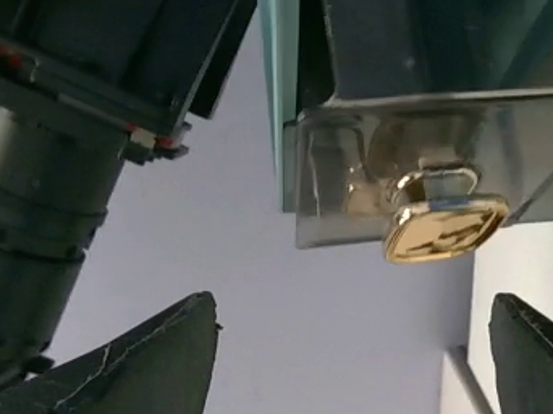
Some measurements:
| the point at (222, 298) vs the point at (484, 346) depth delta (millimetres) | 73 |
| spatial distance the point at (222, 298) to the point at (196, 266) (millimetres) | 37 |
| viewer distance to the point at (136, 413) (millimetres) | 103 |
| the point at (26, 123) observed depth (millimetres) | 263 |
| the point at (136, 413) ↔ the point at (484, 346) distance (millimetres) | 431 |
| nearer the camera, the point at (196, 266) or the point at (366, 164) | point at (366, 164) |
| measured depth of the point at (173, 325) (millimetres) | 123 |
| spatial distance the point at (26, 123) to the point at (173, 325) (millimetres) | 169 |
